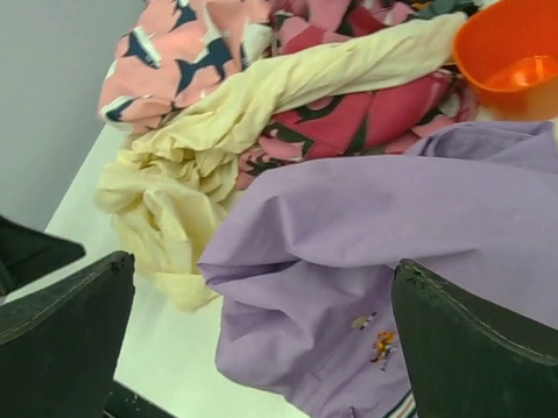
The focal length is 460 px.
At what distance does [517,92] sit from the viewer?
0.386 metres

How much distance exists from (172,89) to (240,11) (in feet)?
0.403

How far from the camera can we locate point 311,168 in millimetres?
342

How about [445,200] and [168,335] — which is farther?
[168,335]

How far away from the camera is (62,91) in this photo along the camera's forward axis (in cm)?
80.9

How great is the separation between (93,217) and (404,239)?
55.9cm

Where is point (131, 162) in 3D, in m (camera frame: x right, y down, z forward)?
(-0.188, -0.059, 0.575)

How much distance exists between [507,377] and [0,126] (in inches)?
33.09

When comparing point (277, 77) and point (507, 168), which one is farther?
point (277, 77)

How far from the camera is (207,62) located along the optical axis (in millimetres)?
542

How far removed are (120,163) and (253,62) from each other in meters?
0.219

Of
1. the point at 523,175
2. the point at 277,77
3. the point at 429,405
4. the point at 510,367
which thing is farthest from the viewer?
the point at 277,77

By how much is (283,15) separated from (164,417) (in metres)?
0.442

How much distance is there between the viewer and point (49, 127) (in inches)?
31.48

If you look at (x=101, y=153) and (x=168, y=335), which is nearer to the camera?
(x=168, y=335)

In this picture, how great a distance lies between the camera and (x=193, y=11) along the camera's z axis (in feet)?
1.842

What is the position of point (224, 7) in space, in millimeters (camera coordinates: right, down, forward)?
(-64, -234, 528)

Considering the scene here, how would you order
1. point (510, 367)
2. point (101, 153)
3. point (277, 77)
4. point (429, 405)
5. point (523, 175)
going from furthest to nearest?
point (101, 153), point (277, 77), point (523, 175), point (429, 405), point (510, 367)

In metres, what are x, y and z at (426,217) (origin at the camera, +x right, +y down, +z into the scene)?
(0.102, 0.006, 0.316)

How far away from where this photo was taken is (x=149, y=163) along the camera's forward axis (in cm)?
58.2

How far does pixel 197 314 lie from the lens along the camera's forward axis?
525 mm

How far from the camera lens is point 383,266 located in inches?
12.78

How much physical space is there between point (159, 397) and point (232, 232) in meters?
0.280
